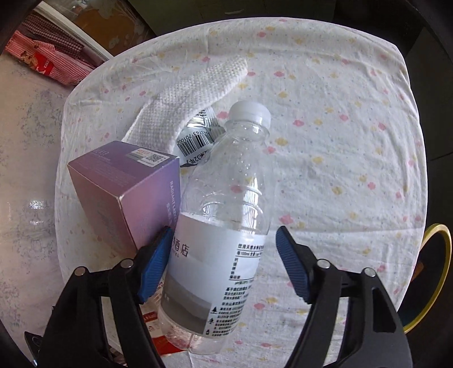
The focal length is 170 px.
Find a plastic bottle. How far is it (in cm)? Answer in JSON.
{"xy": [224, 226], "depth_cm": 8.1}
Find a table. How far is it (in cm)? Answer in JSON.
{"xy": [340, 141], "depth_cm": 12.4}
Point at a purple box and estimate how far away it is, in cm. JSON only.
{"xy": [124, 195], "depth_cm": 7.6}
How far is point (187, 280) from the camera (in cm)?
8.0
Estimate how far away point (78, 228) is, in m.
0.199
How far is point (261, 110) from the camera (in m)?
0.112
